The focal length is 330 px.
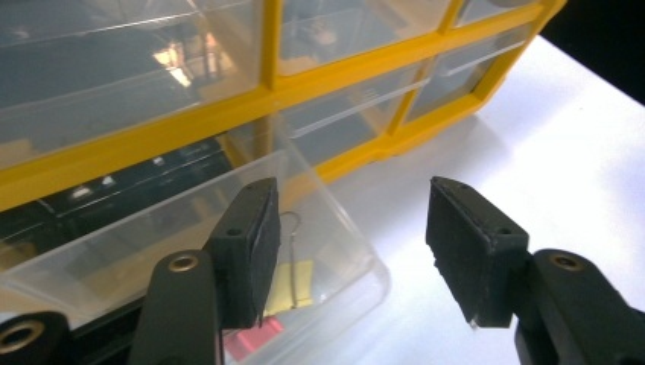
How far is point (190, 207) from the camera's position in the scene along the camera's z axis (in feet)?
0.476

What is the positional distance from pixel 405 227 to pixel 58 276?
0.217 meters

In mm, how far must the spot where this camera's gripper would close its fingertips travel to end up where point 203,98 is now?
76

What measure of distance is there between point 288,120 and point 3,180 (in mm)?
110

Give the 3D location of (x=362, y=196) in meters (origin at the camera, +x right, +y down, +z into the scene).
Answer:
(0.033, 0.012, 0.271)

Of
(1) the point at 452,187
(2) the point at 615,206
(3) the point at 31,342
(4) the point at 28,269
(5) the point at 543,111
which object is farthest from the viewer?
(5) the point at 543,111

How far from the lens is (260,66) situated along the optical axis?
140mm

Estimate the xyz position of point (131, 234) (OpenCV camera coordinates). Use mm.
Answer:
(-79, 22, 136)

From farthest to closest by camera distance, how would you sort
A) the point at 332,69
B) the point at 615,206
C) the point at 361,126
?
the point at 615,206, the point at 361,126, the point at 332,69

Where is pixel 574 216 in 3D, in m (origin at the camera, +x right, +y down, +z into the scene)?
(0.233, 0.032, 0.304)

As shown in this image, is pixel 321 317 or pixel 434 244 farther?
pixel 321 317

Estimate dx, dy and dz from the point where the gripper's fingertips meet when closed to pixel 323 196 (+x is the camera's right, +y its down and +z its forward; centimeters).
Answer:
(-0.9, -0.1, 3.5)

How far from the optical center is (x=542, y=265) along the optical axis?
0.064 meters

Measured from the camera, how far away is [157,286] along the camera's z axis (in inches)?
2.35

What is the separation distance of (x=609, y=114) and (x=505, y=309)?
18.45 inches

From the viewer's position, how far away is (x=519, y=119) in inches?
14.41

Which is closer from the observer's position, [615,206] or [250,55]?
[250,55]

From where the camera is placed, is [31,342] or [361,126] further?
[361,126]

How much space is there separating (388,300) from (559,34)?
1.900 ft

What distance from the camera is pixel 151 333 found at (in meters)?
0.050

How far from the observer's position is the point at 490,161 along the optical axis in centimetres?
32.1

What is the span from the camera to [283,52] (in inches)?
5.66

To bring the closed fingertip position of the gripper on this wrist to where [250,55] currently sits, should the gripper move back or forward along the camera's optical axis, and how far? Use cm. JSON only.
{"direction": "forward", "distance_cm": 2.1}

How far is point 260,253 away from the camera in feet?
0.255

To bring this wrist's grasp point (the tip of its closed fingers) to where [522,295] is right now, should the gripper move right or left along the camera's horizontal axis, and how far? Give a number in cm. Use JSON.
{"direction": "right", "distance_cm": 3.3}

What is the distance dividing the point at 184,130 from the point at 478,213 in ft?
0.366

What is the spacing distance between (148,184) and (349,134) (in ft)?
0.476
